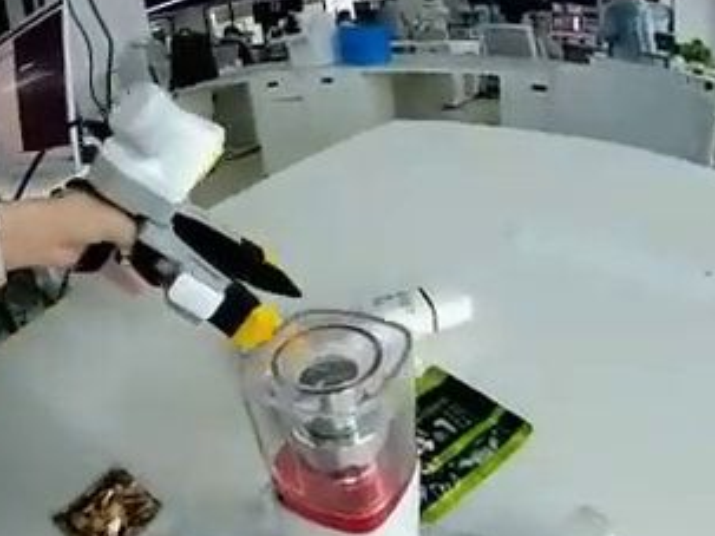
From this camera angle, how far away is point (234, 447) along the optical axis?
0.307m

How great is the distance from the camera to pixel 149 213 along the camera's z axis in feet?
0.924

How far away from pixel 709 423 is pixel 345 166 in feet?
2.258

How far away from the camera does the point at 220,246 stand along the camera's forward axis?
35.8 cm

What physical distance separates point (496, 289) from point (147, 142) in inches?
12.77

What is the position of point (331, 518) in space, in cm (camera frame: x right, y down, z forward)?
(-0.6, 6.7, 12.3)

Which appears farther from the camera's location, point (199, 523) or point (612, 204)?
point (612, 204)

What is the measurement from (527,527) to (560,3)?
4918 millimetres

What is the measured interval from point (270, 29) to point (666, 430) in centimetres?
535.8

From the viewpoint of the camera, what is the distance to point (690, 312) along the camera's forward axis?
397mm

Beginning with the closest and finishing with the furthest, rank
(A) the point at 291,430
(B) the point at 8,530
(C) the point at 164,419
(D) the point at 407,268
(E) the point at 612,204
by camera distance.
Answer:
(A) the point at 291,430, (B) the point at 8,530, (C) the point at 164,419, (D) the point at 407,268, (E) the point at 612,204

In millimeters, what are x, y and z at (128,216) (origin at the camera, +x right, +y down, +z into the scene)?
(-139, -37, 286)

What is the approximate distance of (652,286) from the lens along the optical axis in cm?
43.9

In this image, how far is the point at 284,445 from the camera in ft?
0.403

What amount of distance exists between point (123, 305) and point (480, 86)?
491.2cm

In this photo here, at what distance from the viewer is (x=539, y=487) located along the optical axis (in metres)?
0.256

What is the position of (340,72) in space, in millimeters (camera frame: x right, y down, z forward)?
(-68, -1094, 2613)

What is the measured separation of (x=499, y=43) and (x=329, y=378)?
3519 mm

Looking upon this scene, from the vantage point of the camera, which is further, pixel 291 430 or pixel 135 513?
pixel 135 513

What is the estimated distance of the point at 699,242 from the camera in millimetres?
528

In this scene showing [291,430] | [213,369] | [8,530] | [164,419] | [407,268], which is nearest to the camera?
[291,430]

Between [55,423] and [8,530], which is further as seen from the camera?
[55,423]

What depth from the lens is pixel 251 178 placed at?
3.296m
